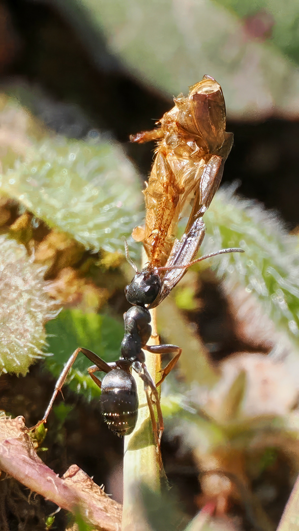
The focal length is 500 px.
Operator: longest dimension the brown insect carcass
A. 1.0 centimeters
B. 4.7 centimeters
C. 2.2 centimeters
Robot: A
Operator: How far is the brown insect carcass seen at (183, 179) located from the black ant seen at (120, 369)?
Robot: 0.9 centimeters.
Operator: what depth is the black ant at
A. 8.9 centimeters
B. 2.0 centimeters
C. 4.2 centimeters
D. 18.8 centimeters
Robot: B
